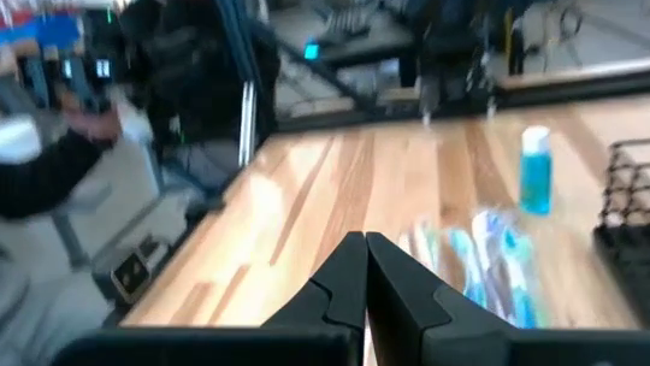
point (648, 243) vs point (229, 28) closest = point (648, 243)
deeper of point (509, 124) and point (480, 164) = point (509, 124)
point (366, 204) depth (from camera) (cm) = 50.1
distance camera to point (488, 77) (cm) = 65.7
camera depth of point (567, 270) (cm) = 34.0
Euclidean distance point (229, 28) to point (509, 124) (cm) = 49.0
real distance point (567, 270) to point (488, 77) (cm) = 41.1
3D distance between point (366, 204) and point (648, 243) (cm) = 28.2
